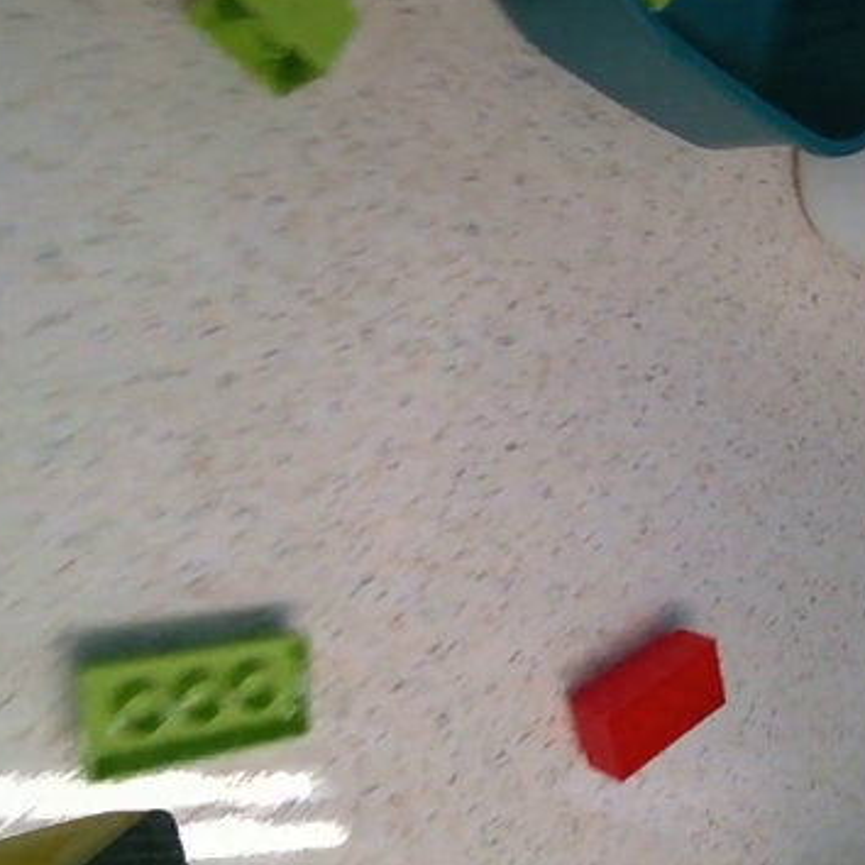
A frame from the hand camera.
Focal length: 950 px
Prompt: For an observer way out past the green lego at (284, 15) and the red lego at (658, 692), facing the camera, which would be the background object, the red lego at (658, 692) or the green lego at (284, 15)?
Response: the green lego

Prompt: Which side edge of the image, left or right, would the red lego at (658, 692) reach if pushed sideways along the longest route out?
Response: left

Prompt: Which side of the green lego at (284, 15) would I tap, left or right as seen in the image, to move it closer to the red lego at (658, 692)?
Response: left

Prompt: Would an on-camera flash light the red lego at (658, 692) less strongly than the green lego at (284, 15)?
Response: yes

